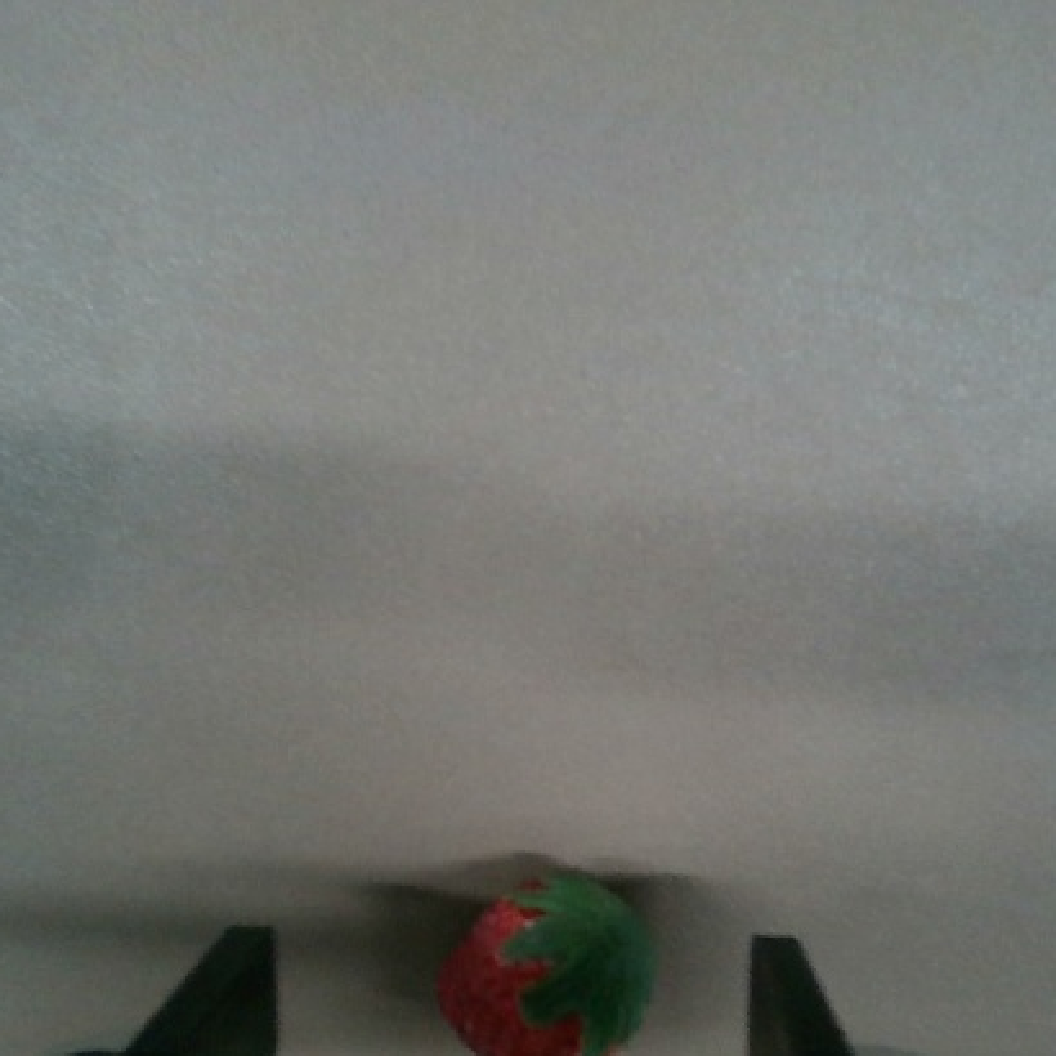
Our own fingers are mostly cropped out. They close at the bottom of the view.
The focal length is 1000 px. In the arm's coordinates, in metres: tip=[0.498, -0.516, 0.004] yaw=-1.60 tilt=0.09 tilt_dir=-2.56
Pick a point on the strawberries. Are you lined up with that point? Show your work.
Strawberries: at (547, 977)
Where the gripper would land: (512, 1006)
Error right in the image ≈ 0.006 m
Error up in the image ≈ 0.013 m
Image right, in the arm's axes = (cos(yaw), sin(yaw)) = (cos(-1.60), sin(-1.60)) = (-0.029, -1.000)
Image up, in the arm's axes = (-sin(yaw), cos(yaw)) = (1.000, -0.029)
Move = error right × image right + error up × image up = 0.006 × (-0.029, -1.000) + 0.013 × (1.000, -0.029) = (0.013, -0.006) m
Goal = tip + move = (0.498, -0.516) + (0.013, -0.006) = (0.511, -0.522) m
Distance to move = √(0.013² + (-0.006)²) = 0.014 m
Lined up (within 0.02 m)? 0.014 < 0.02, so yes
